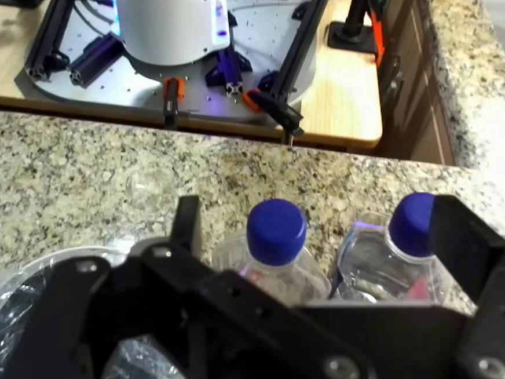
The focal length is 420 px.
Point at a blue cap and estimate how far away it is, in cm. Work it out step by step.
Location: (275, 221)
Edge pixels: (276, 199), (276, 265)
Span in the image = 265 − 199 = 66 px
Physical span ≈ 3.4 cm
Depth = focal length × physical span / span in the image = 420 × 3.4 / 66 = 21.6 cm
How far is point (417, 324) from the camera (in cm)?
9.2
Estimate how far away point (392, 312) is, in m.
0.096
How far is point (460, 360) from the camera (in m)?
0.074
